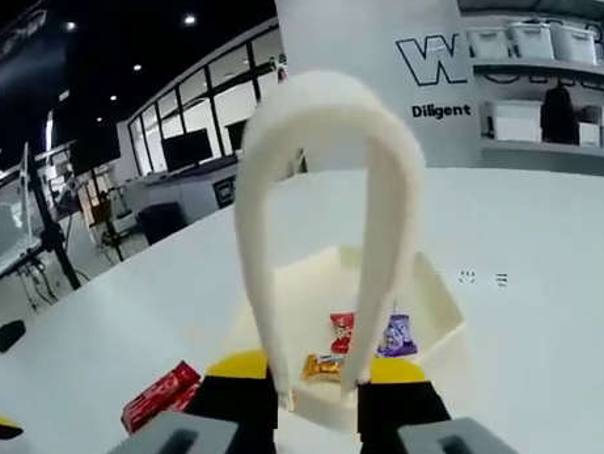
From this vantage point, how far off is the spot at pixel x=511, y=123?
~1.29 m
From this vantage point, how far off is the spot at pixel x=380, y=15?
~1.79 m
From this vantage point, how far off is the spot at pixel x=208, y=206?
~2.12 m
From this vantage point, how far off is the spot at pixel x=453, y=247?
~0.34 m
